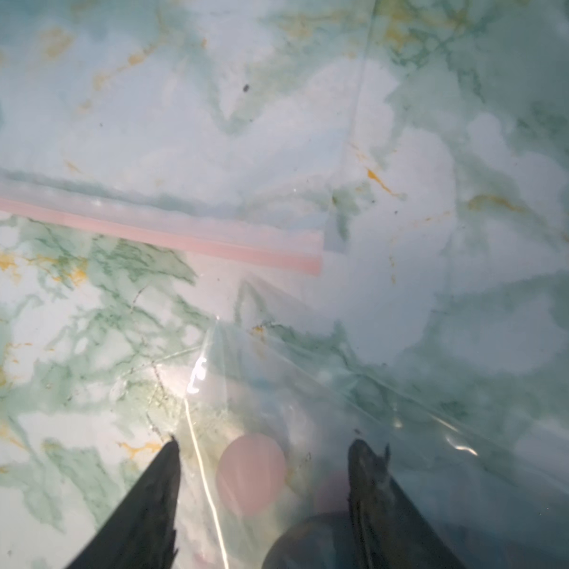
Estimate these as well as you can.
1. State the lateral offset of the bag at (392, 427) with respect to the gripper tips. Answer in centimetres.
right by 5.1cm
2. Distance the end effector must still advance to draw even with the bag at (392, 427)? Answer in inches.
about 0.9in
